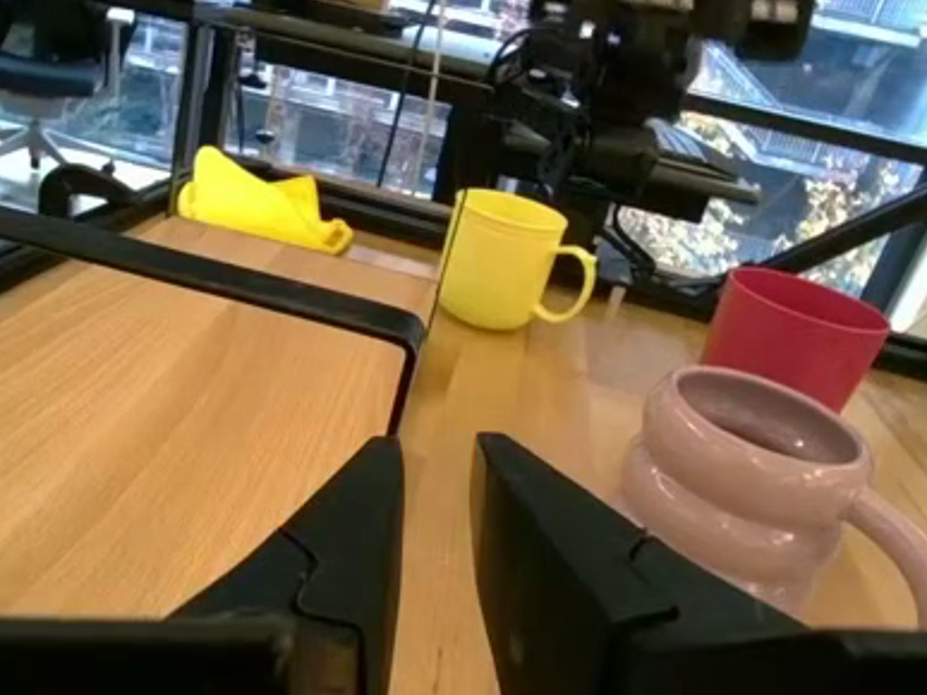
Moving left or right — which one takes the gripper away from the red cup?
Left
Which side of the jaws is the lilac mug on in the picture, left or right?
Right
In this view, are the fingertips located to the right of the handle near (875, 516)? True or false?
False
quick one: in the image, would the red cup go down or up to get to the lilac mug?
Down
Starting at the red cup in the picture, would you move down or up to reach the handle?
Down
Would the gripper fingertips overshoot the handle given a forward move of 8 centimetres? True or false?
False
